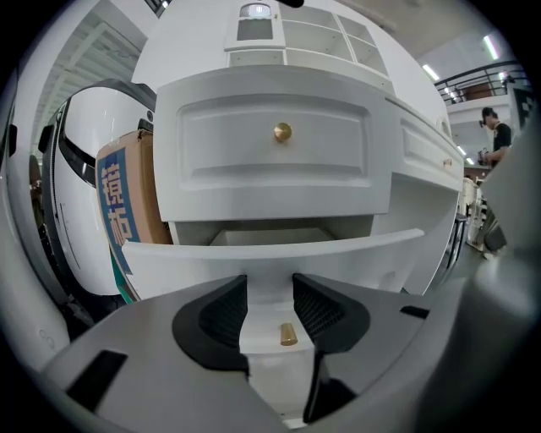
Which has the larger distance to the camera, pixel <275, 186> or pixel <280, 265>?
Answer:
Pixel <275, 186>
camera to pixel <369, 199> distance pls
Answer:
Approx. 170 mm
Is the camera more than 100 mm away from pixel <257, 156>?
Answer:
Yes
Which object, pixel <155, 196> or pixel <193, 118>, has more distance to the camera?
Answer:
Pixel <155, 196>
If I drew a straight line from pixel <369, 199> to pixel <275, 186>, how long would it be?
Answer:
Approx. 148 mm
